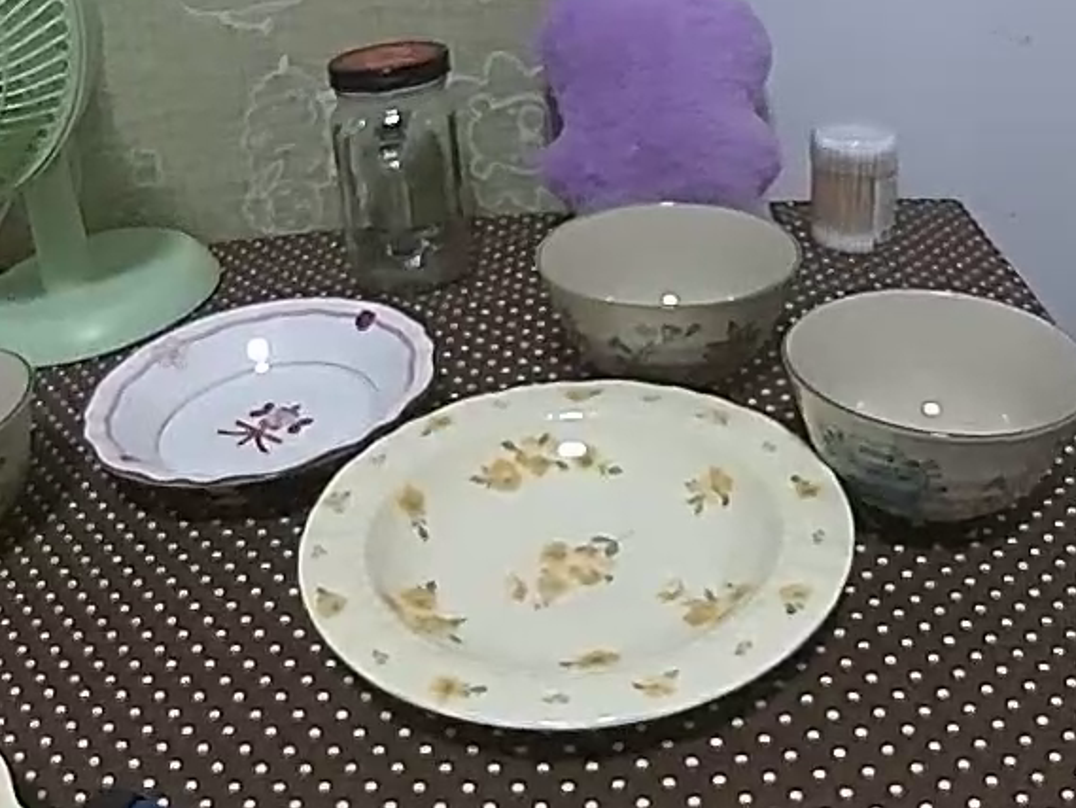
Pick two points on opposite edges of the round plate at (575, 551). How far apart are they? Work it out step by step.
Real size ~ 20.3 cm
Edges: (299, 557), (855, 557)
Size in the image = 855 - 299 = 556 px
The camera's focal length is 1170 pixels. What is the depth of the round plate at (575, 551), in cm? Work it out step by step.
Depth = focal length * real size / size in the image = 1170 * 20.3 / 556 = 42.7 cm
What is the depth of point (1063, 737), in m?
0.375
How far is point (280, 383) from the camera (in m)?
0.583
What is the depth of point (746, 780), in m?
0.368
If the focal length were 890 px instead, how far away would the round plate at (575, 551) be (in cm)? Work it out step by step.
Depth = focal length * real size / size in the image = 890 * 20.3 / 556 = 32.5 cm
